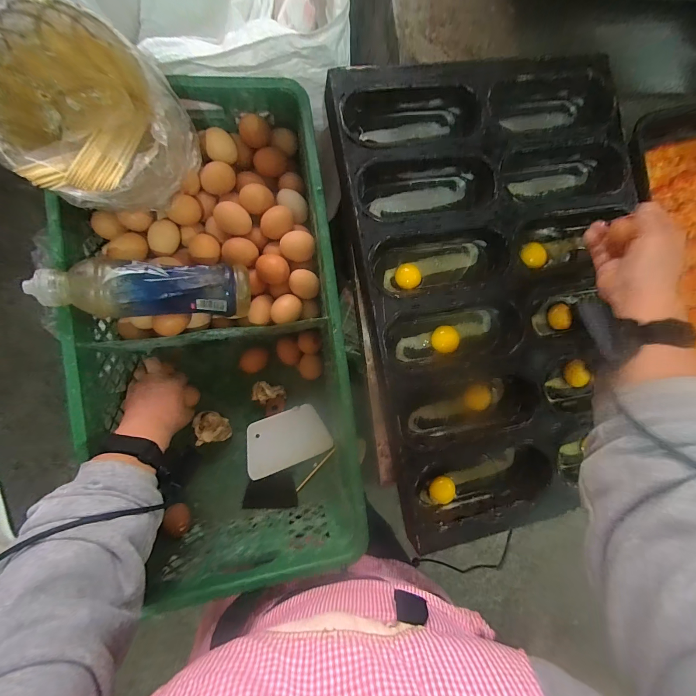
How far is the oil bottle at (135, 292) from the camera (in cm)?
40.0
